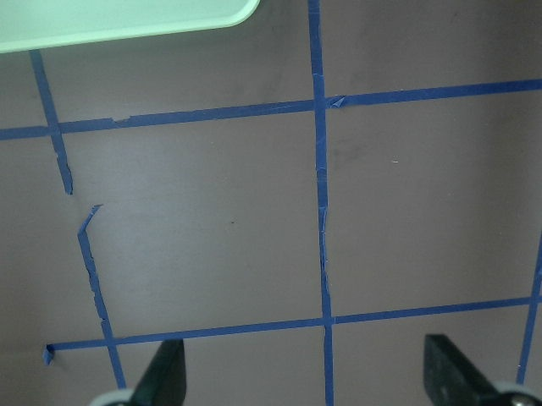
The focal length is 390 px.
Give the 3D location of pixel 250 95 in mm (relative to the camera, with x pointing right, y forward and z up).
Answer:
(-20, 354, 99)

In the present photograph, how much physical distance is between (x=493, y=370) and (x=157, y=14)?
536mm

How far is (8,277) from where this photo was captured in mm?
403

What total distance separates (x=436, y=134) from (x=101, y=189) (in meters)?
0.325

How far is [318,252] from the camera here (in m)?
0.411

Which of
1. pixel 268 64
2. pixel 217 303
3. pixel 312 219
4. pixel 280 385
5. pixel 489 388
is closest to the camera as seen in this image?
pixel 489 388

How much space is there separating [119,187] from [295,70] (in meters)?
0.198

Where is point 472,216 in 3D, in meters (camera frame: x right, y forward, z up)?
(0.208, 0.406, -0.013)

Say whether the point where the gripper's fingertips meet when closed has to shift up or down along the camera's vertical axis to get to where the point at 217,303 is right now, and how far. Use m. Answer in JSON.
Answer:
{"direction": "down", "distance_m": 0.050}

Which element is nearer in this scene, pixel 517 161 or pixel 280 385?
pixel 517 161

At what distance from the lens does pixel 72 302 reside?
417 mm

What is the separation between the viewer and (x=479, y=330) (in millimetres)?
455

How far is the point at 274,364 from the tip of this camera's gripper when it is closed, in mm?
324

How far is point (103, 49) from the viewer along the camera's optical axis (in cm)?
33.6

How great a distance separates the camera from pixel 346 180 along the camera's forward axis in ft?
1.267

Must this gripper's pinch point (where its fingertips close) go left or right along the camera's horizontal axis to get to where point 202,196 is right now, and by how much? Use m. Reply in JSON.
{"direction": "left", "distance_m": 0.080}

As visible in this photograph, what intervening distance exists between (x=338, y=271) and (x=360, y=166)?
0.380 ft

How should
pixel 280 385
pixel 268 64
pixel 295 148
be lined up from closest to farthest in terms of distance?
pixel 268 64 → pixel 295 148 → pixel 280 385

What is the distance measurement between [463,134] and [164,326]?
36.7 centimetres

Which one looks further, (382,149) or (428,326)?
(428,326)

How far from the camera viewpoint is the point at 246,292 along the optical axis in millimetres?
423

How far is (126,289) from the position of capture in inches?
16.33

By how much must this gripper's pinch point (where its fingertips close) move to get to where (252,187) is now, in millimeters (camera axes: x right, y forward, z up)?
(-31, 223, 74)

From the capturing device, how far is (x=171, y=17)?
0.327 m

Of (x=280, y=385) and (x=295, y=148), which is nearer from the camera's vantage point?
(x=295, y=148)

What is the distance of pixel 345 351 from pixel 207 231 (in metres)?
0.217

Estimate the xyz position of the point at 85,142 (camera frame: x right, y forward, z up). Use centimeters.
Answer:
(-17.2, 36.1, 5.7)
